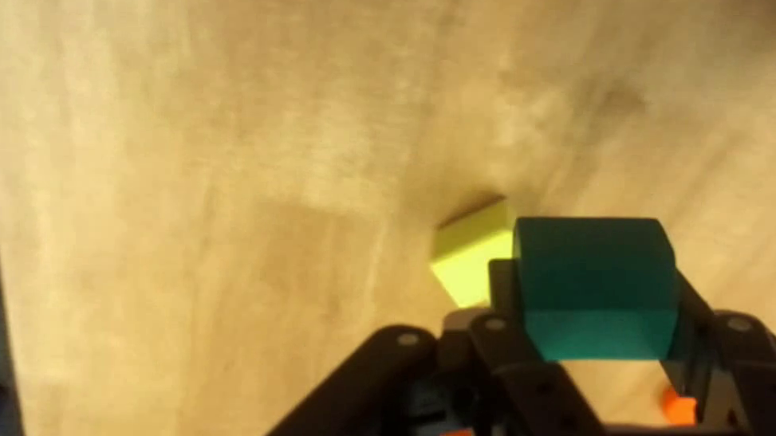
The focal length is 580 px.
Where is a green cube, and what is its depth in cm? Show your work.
Location: (595, 329)
Edges: (520, 289), (682, 288)
Apparent size = sqrt((682 - 520)**2 + (289 - 288)**2) = 162 px
True size ~ 4.0 cm
Distance from the camera = focal length * true size / apparent size = 580 * 4.0 / 162 = 14.3 cm
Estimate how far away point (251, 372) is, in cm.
29.0
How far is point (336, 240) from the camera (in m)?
0.246
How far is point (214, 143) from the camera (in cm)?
21.4
